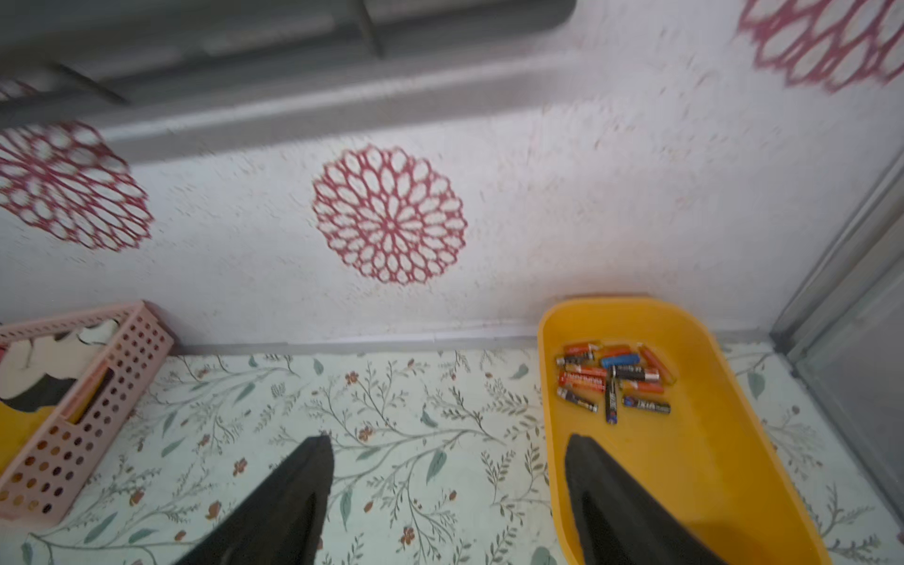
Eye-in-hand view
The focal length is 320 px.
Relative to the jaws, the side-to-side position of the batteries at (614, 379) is 18.5 cm to the right.
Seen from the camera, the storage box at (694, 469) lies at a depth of 29.5 cm.
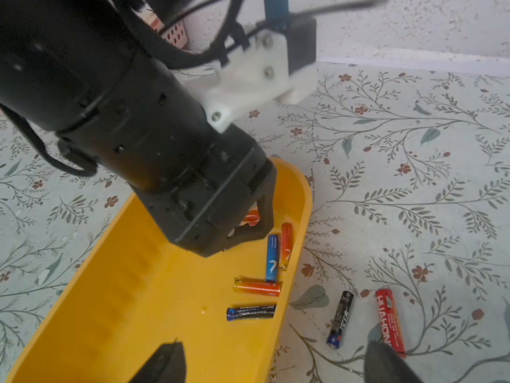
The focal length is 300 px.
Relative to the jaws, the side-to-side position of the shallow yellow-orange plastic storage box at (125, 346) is 12.9 cm to the left.
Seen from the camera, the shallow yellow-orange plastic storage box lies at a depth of 25.9 cm.
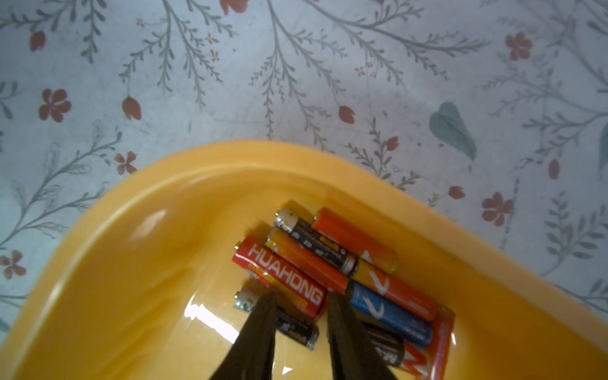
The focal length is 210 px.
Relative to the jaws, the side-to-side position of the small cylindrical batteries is 1.3 cm to the right.
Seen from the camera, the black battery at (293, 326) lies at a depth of 9.8 cm.
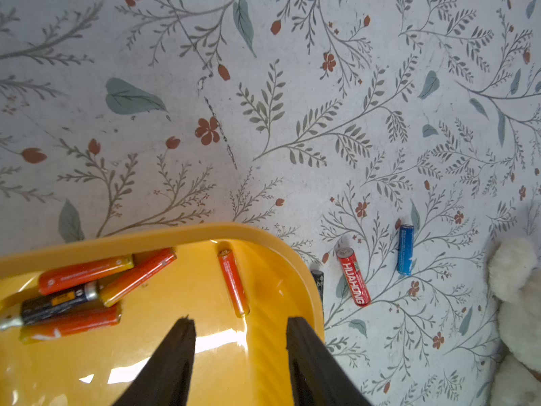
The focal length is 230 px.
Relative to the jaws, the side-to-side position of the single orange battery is 0.9 cm to the left.
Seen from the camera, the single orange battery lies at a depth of 15.3 cm.
